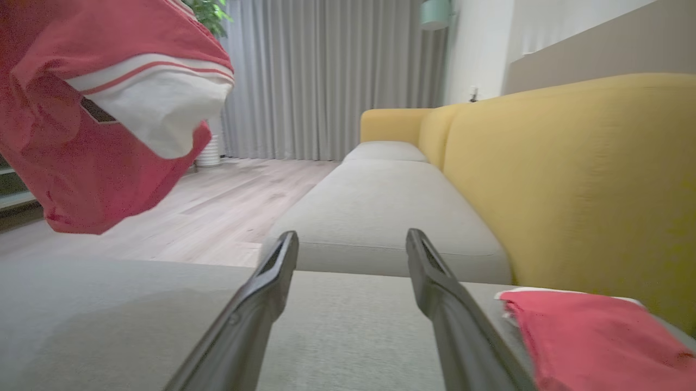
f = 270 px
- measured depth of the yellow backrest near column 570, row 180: 451 mm.
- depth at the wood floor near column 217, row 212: 1724 mm.
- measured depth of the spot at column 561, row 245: 472 mm.
